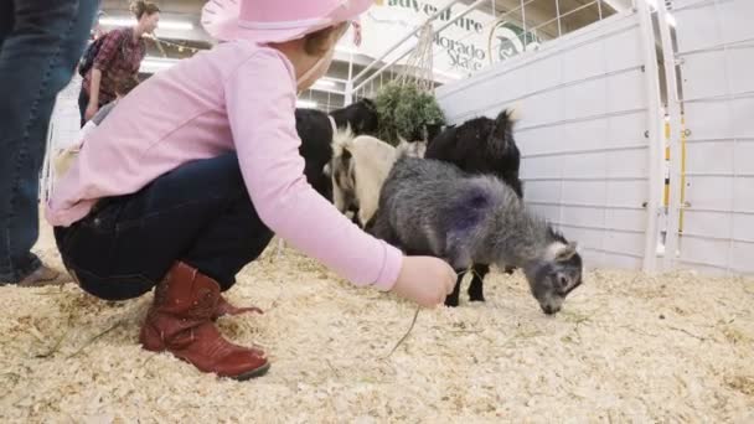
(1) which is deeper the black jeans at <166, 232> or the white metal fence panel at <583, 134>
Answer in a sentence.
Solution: That would be the white metal fence panel.
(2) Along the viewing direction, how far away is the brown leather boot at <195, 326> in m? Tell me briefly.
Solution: 0.96 m.
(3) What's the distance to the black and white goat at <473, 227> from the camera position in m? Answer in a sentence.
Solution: It's roughly 1.45 m from the lens.
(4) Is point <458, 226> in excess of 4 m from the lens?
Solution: Nope.
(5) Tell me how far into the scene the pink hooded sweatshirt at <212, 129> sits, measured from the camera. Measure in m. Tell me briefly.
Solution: 0.91 m from the camera.
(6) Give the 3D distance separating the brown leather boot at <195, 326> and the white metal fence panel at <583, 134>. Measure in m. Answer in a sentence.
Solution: They're about 1.42 m apart.
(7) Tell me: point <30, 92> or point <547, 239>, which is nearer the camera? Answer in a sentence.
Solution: The closer one is point <30, 92>.
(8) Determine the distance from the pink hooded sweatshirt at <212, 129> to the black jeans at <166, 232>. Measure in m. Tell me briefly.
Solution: Roughly 0.16 m.
